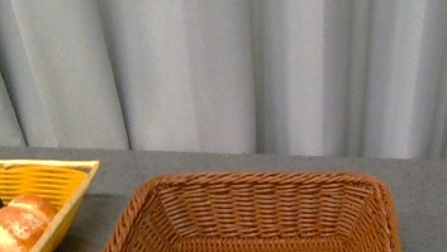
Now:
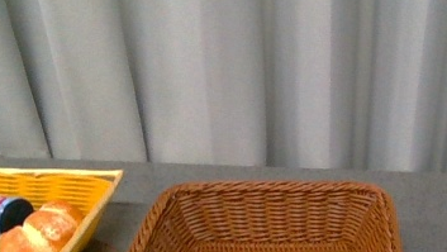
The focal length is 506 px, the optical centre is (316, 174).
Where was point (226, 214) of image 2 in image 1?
[211, 208]
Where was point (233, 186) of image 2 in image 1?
[219, 178]
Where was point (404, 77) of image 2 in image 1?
[402, 59]
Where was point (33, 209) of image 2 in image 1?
[2, 204]
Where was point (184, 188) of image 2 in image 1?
[165, 180]
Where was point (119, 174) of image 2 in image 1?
[96, 164]
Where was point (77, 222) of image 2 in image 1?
[49, 218]
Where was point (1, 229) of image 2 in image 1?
out of view
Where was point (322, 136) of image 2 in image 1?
[314, 122]
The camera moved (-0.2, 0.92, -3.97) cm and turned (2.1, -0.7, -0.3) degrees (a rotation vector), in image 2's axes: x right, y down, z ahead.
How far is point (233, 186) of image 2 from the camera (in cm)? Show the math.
Same point in image 1: (219, 178)
Lens distortion: small
With the camera's turn undone = (219, 178) rotated by (-2.1, 0.7, 0.3) degrees = (225, 196)
Disparity in y = 196 - 186 = 10 px
Pixels from centre = 196 - 174 = 22 px
Depth = (focal length * move down - pixels from centre * move ahead) / disparity = (506 * 0.92 - 22 * (-3.97)) / 10 = (465.52 - (-87.34)) / 10 = 552.86 / 10 = 55.3 cm
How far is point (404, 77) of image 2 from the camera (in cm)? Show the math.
Same point in image 1: (402, 59)
Lens distortion: small
With the camera's turn undone = (402, 59) rotated by (-2.1, 0.7, 0.3) degrees = (408, 79)
Disparity in x = 408 - 404 = 4 px, too small to triangulate
Depth ~ 66.4 cm
